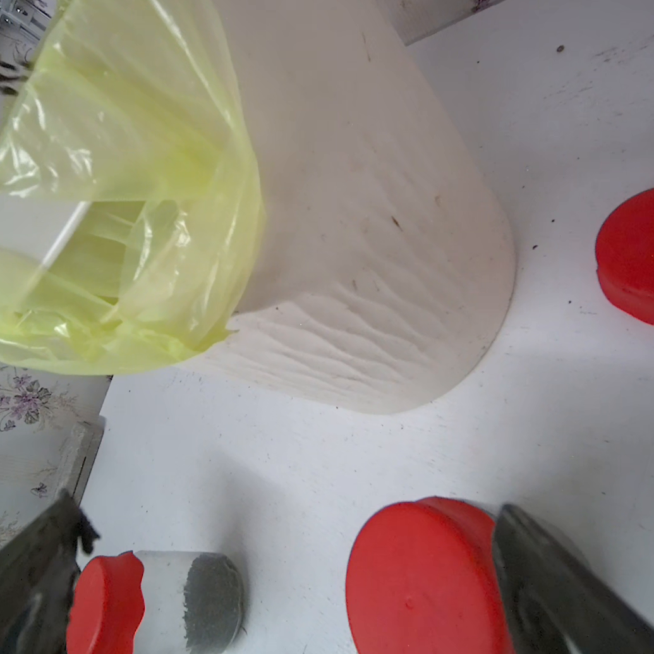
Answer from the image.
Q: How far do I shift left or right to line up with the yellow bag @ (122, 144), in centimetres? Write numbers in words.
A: Left five centimetres.
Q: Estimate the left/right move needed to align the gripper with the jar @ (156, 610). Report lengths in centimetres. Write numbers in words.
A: Left ten centimetres.
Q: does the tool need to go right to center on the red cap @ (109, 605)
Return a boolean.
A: False
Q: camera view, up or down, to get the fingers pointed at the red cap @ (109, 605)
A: Down.
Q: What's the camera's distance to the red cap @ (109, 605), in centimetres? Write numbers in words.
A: Thirty centimetres.
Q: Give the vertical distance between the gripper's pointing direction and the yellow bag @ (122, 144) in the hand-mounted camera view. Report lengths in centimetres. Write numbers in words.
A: Up seven centimetres.
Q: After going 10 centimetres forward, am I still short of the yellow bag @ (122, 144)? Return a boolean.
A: False
